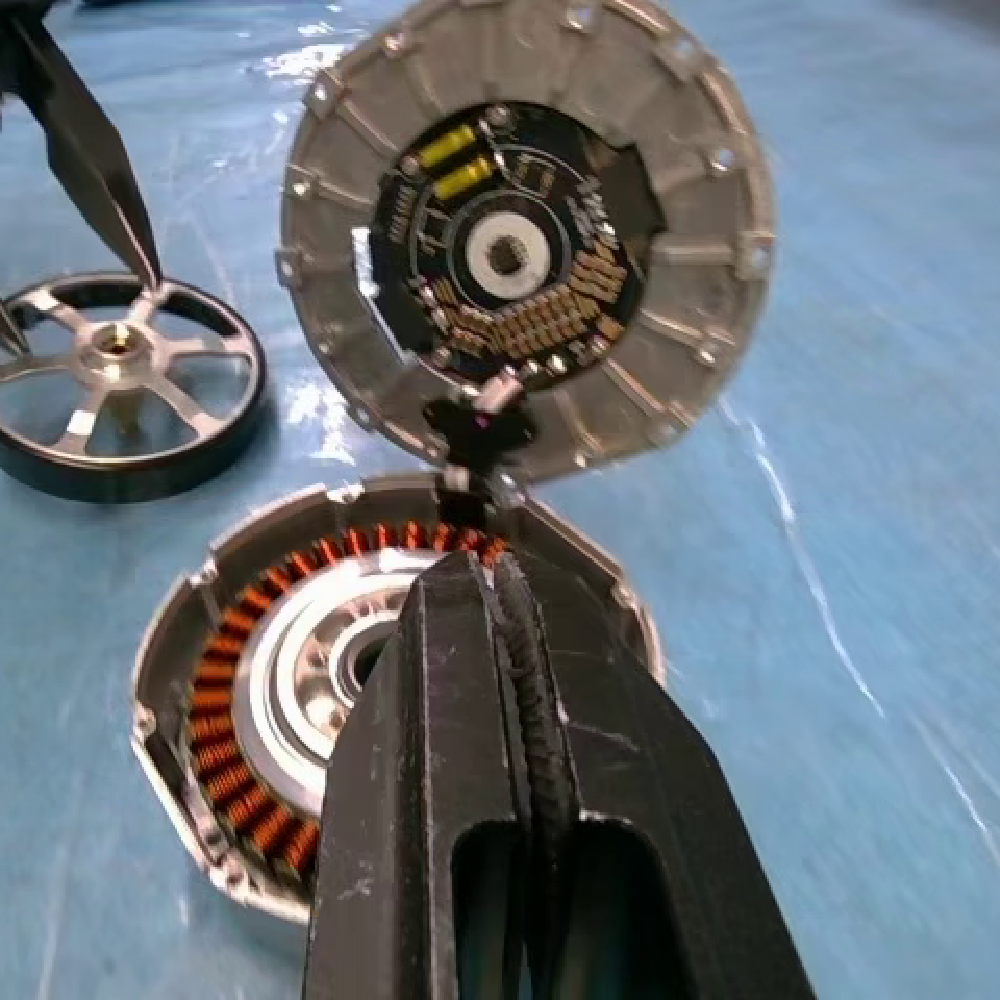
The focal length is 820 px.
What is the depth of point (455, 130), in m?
0.15
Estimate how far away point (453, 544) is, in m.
0.17
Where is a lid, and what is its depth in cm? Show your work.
Position in the image: (530, 192)
Opposite edges: (284, 240), (771, 240)
Size in the image = 771 - 284 = 487 px
Physical size ≈ 9.1 cm
Depth = focal length · physical size / size in the image = 820 · 9.1 / 487 = 15.3 cm
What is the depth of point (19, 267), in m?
0.34
